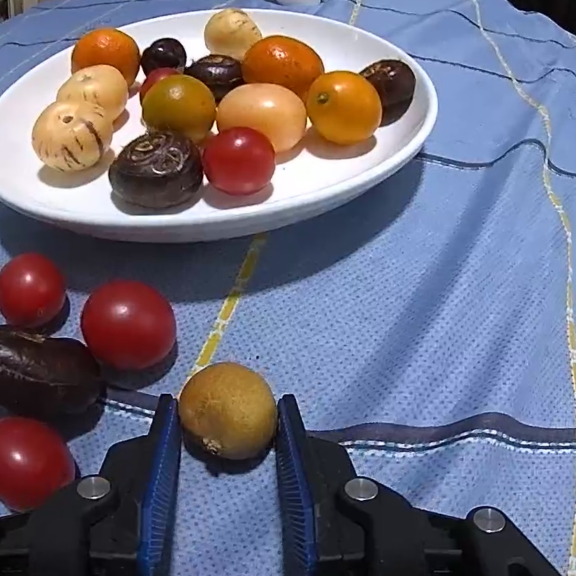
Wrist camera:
To slide the yellow fruit at (x=100, y=83) toward the centre of the photo, which side of it should I push, right or left?
Answer: Left.
After a left-right flip of the picture, where would the red tomato at (x=127, y=322) sit relative to the brownish-yellow round fruit at (x=227, y=408): left or right?
Answer: Right.
If the brownish-yellow round fruit at (x=227, y=408) tows the yellow fruit at (x=100, y=83) behind it, which way is the pair heading in the image, right or left?
Answer: Right.
Towing the yellow fruit at (x=100, y=83) and the brownish-yellow round fruit at (x=227, y=408) away from the lens together, is the brownish-yellow round fruit at (x=227, y=408) the trailing one?
Answer: Yes.
